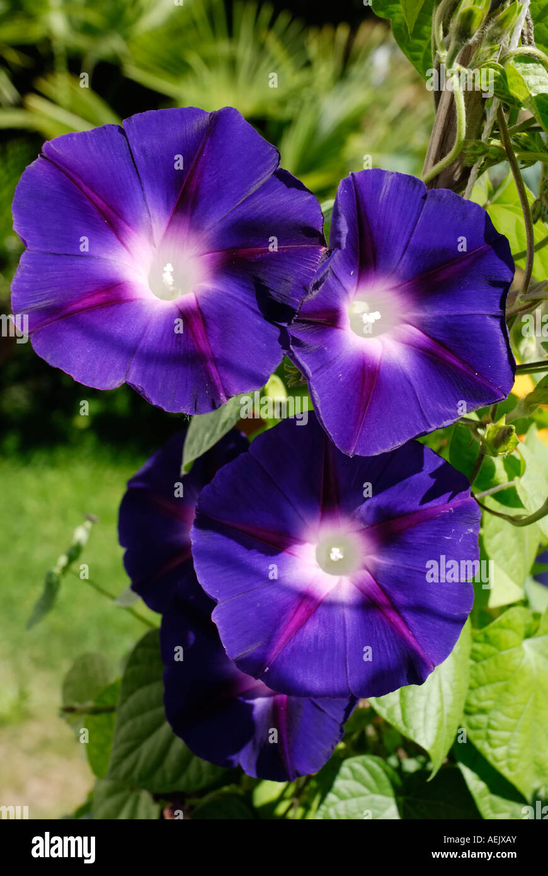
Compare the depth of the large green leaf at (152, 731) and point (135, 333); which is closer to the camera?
That's point (135, 333).
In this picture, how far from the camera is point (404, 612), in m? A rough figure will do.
Roughly 0.30 meters from the viewpoint.
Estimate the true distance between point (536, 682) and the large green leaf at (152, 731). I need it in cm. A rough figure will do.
I'd say 12 centimeters.
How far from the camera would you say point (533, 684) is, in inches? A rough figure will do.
Point (533, 684) sits about 14 inches away.
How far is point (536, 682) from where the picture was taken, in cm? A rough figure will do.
Its depth is about 36 centimeters.
